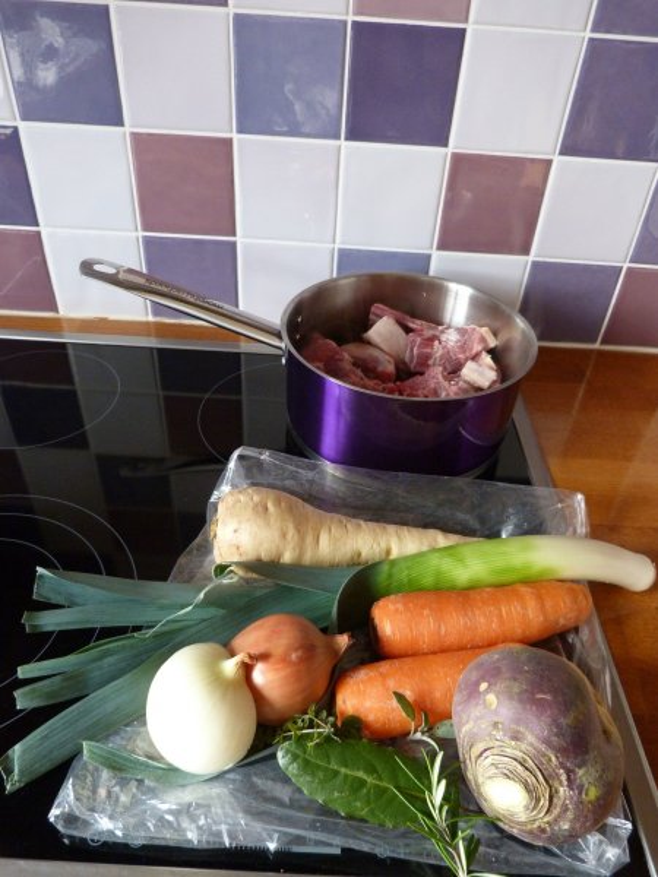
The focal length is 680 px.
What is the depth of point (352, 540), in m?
0.69
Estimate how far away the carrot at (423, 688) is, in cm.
59.2
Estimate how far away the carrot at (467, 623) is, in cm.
63.0
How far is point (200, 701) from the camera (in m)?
0.52
